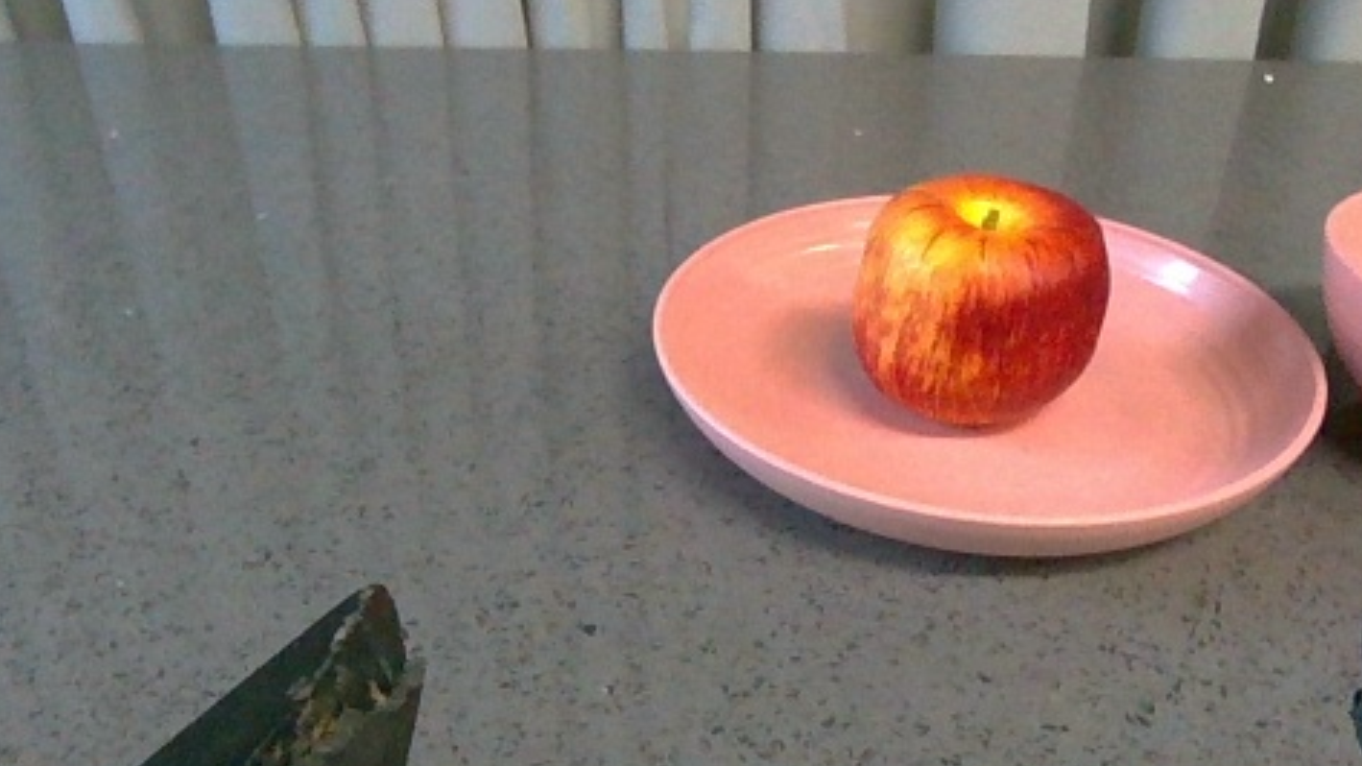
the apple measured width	6.7 cm
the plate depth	33.2 cm
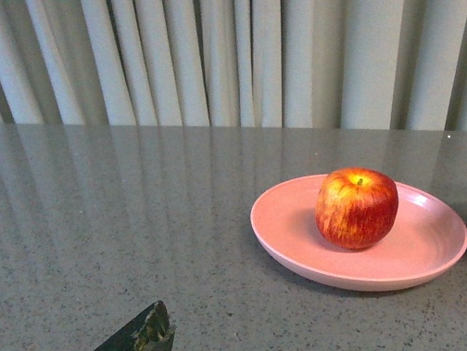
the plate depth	31.9 cm
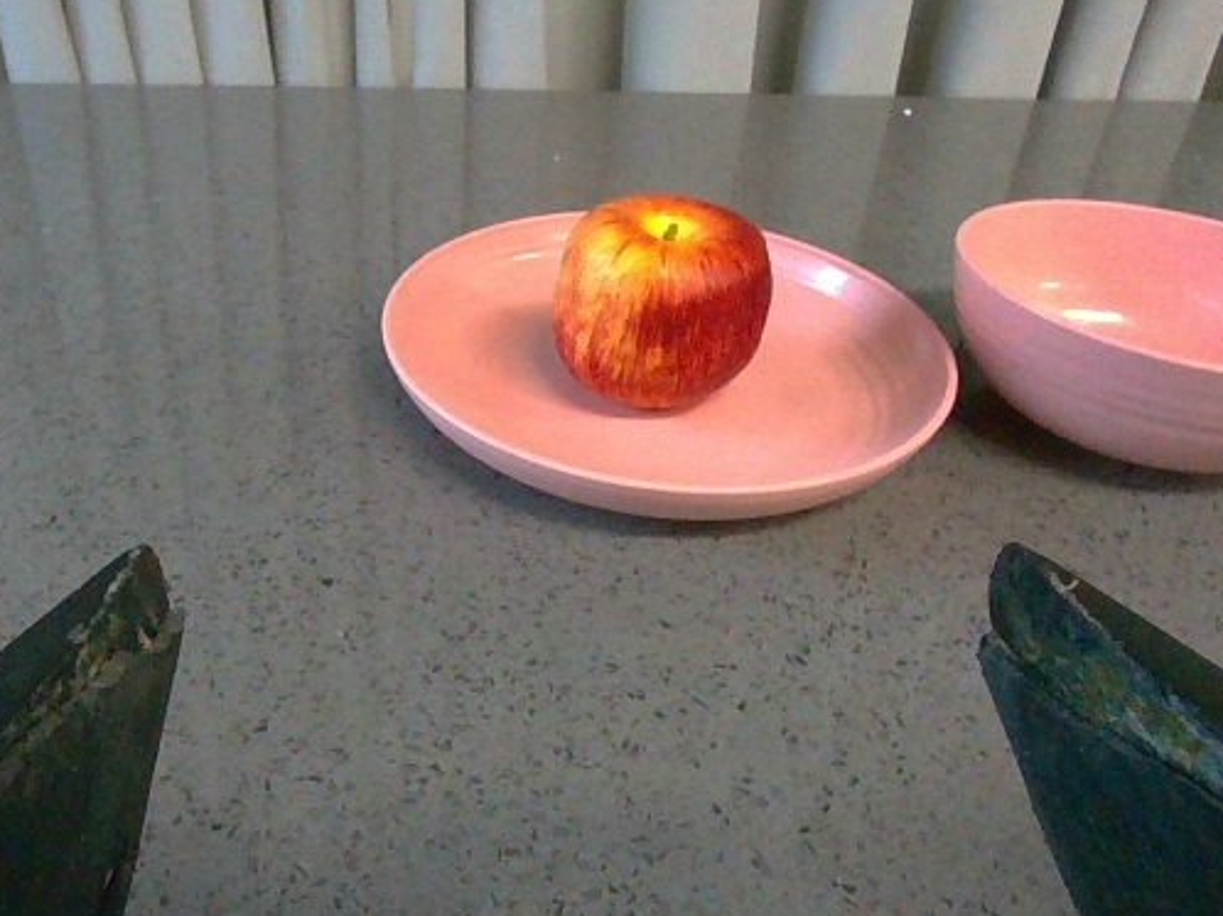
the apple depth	29.5 cm
